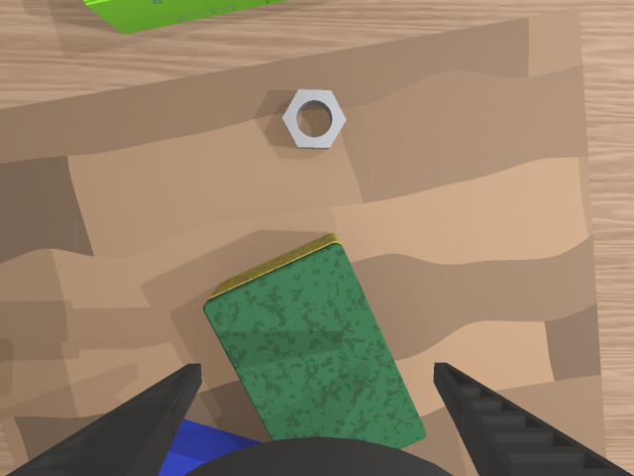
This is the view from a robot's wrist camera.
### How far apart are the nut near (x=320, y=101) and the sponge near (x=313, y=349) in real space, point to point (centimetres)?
11.3 centimeters.

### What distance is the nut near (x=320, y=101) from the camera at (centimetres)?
18.5 centimeters.

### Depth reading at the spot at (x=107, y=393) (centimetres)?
21.8 centimeters.

